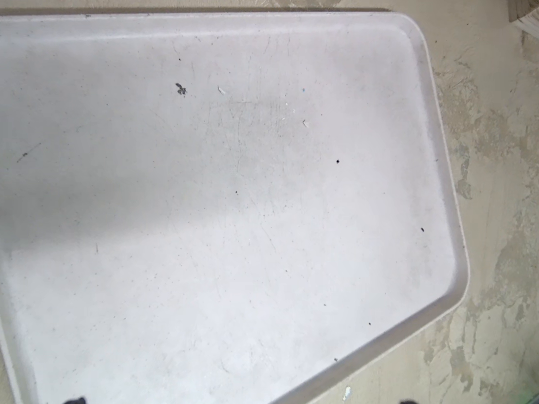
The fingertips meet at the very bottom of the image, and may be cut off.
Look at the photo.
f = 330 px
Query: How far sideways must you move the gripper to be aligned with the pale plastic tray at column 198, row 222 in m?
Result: Left 0.027m
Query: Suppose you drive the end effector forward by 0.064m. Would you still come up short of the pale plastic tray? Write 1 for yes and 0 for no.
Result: 1
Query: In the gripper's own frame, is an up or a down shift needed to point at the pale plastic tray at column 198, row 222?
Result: Down
